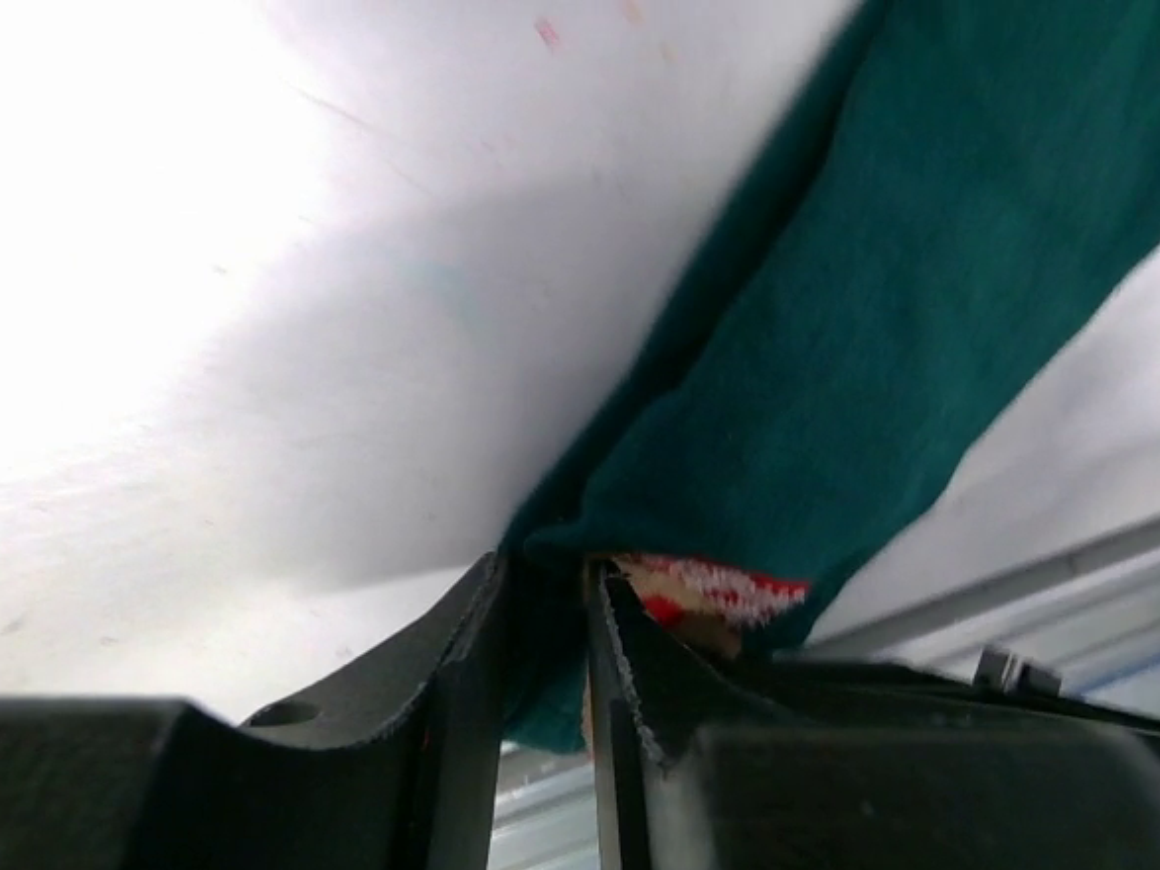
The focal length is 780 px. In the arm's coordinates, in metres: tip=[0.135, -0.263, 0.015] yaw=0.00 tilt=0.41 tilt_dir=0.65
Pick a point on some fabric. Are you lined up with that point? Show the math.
Fabric: at (1020, 147)
Where the gripper would land: (547, 567)
Gap right in the image ≈ 0.084 m
Gap up in the image ≈ 0.071 m
Image right, in the arm's axes = (cos(yaw), sin(yaw)) = (cos(0.00), sin(0.00)) = (1.000, 0.000)
Image up, in the arm's axes = (-sin(yaw), cos(yaw)) = (0.000, 1.000)
Move = gap right · image right + gap up · image up = 0.084 · (1.000, 0.000) + 0.071 · (0.000, 1.000) = (0.084, 0.071) m
New position = tip + move = (0.135, -0.263) + (0.084, 0.071) = (0.219, -0.192) m
Distance to move = √(0.084² + 0.071²) = 0.110 m
Lined up (within 0.02 m)? 0.110 ≥ 0.02, so no
